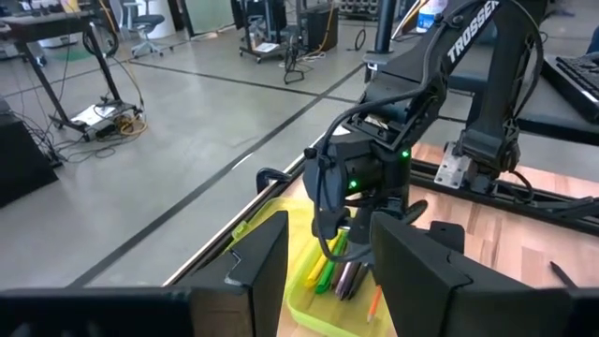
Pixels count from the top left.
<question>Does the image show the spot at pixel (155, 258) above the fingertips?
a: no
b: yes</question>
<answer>a: no</answer>
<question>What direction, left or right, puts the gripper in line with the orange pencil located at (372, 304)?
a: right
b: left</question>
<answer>a: right</answer>
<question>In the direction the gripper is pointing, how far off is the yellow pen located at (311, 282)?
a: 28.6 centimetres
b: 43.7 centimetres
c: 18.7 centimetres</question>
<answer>a: 28.6 centimetres</answer>
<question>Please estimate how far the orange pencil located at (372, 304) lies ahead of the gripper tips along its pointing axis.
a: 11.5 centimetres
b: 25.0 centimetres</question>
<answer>b: 25.0 centimetres</answer>
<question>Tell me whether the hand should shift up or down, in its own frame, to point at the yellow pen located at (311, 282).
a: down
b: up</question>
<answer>a: down</answer>
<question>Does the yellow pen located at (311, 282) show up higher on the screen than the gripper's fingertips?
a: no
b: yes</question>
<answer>a: no</answer>
